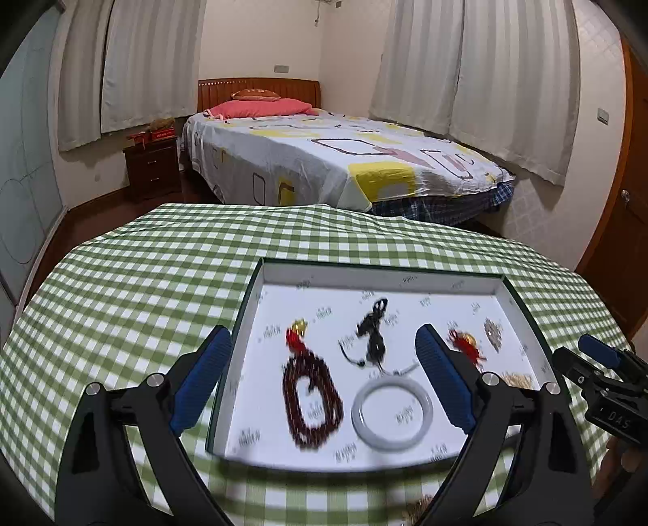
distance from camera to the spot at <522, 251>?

Around 46.5 centimetres.

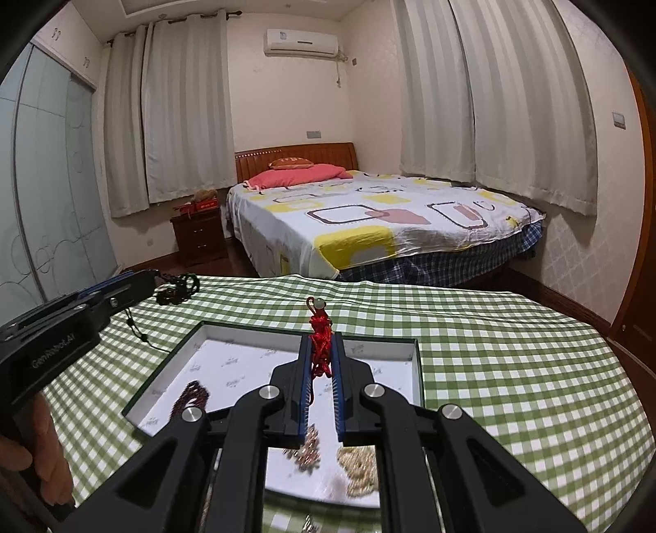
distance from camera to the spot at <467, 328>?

Around 34.4 centimetres.

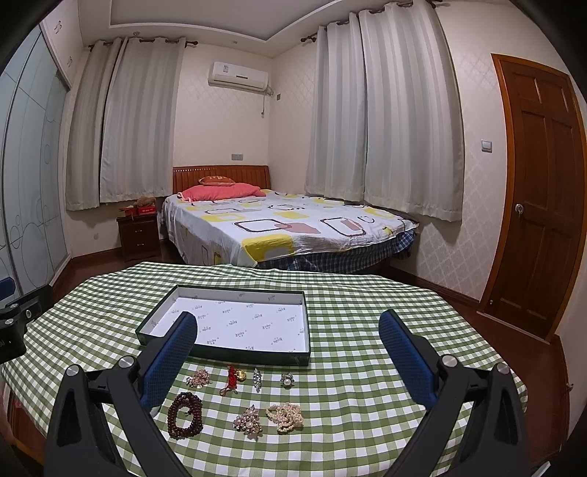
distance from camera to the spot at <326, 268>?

Around 106.0 centimetres.

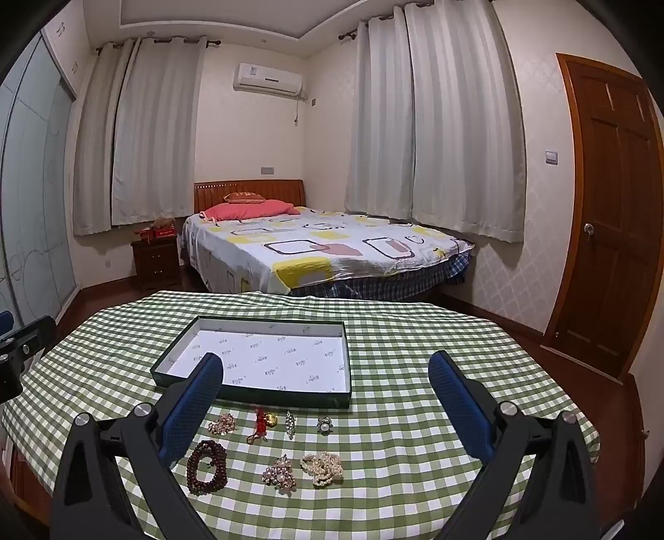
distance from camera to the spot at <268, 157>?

Around 273.4 centimetres.

